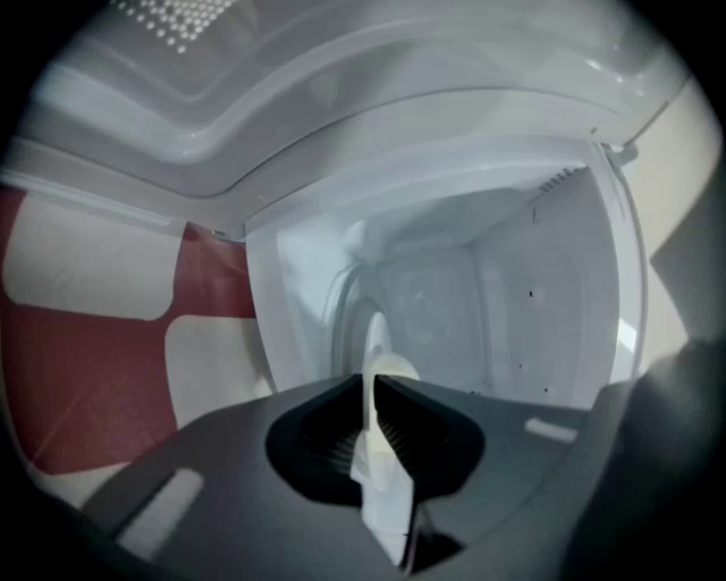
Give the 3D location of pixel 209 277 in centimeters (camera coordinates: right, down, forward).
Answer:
(-9.3, -0.8, 8.1)

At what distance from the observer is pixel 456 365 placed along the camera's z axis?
12.33 inches

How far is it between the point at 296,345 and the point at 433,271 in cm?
28.6

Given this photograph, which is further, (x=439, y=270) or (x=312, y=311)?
(x=439, y=270)

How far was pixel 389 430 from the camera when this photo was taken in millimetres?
86

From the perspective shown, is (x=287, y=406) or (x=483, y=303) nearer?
(x=287, y=406)

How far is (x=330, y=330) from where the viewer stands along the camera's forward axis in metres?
0.125

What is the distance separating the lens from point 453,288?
305 mm

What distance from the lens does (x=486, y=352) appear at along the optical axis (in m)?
0.289

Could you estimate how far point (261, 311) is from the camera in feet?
0.300

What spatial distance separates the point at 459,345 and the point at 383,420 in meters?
0.283

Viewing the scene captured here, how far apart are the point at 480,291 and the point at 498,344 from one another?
102 millimetres

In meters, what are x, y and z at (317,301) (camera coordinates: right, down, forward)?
(-0.035, 0.008, 0.122)

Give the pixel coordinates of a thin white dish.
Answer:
[391, 363]

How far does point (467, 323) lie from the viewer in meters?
0.303

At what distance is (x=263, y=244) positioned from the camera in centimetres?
8.7

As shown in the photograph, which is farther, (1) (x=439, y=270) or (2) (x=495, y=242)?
(1) (x=439, y=270)

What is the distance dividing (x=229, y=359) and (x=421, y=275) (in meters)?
0.308
